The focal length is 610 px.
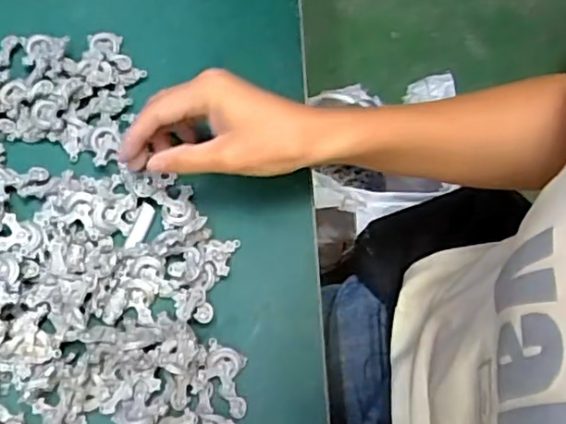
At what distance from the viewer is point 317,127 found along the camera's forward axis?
0.37 metres

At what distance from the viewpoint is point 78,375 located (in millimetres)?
369

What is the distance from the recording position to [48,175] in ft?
1.43

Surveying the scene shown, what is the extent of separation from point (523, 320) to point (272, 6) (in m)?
0.35

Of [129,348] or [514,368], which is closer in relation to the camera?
[514,368]

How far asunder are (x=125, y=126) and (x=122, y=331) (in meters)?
0.15

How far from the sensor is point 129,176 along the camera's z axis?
42.4cm

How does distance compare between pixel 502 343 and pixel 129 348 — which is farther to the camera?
pixel 129 348

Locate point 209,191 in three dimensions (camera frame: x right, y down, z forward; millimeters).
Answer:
(-53, -14, 440)

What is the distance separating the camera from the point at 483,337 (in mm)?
307

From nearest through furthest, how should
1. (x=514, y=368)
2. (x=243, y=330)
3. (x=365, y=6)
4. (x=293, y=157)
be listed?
(x=514, y=368)
(x=293, y=157)
(x=243, y=330)
(x=365, y=6)

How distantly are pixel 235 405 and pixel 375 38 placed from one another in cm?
109.2

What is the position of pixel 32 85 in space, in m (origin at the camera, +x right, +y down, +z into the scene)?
(-0.185, -0.093, 0.458)

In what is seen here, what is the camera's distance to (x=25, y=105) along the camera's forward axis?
0.46 metres

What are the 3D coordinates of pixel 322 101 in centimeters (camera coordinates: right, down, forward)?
(5.8, -16.2, 90.3)

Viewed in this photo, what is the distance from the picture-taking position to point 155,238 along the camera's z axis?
0.42m

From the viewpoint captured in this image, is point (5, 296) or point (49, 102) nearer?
point (5, 296)

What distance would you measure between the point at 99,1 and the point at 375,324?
35.6 cm

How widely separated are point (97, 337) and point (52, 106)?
17.4 cm

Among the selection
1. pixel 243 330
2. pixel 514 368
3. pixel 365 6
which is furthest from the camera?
pixel 365 6

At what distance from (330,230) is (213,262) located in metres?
0.56

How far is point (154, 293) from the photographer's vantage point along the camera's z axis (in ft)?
1.35

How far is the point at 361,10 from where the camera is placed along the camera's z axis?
1.35m
